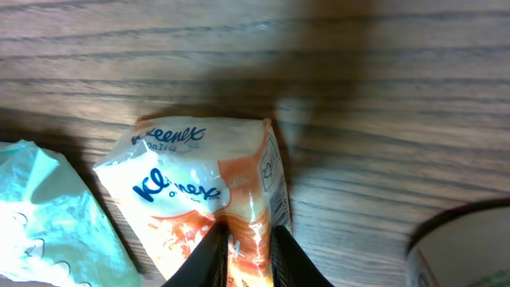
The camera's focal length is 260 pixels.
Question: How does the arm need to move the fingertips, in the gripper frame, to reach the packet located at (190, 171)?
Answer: 1.9 cm to the left, 3.1 cm up and 0.5 cm back to get there.

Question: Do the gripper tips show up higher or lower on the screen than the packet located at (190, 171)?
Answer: In the photo, the gripper tips appear lower than the packet located at (190, 171).

